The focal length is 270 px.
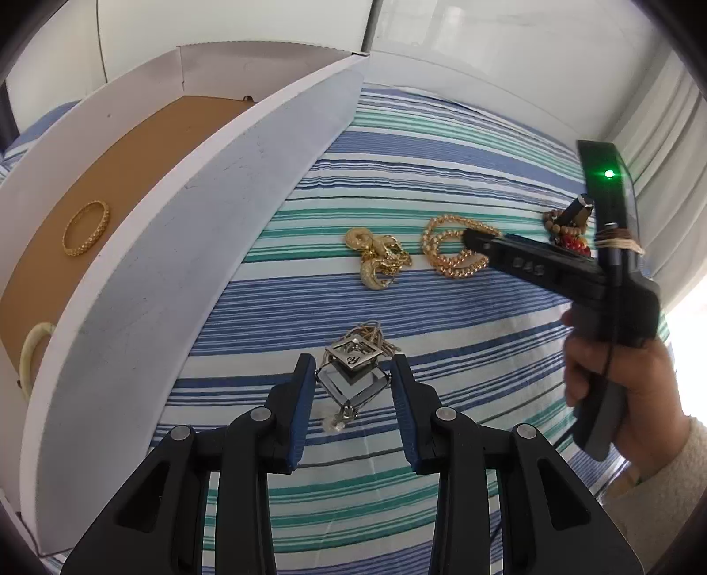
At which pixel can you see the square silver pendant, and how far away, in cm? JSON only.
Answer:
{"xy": [354, 354], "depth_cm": 12.2}

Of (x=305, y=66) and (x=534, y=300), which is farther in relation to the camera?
(x=305, y=66)

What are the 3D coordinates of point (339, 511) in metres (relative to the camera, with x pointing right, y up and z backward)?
(-0.007, -0.133, -0.126)

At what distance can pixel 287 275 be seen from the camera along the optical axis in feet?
0.624

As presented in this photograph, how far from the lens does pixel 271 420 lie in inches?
2.98

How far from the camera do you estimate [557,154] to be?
0.455 meters

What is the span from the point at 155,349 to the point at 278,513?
0.119 metres

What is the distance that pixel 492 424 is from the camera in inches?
6.42

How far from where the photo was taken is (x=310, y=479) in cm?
13.4

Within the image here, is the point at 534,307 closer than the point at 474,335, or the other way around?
the point at 474,335

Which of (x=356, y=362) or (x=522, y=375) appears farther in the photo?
(x=522, y=375)

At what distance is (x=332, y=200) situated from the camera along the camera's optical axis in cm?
23.0

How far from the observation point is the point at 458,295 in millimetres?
208

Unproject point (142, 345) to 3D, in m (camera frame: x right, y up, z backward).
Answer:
(-0.100, -0.026, -0.101)

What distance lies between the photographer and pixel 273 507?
0.121 m

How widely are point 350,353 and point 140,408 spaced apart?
0.122m

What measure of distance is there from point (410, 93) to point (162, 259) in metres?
0.506

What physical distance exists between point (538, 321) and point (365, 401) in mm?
195
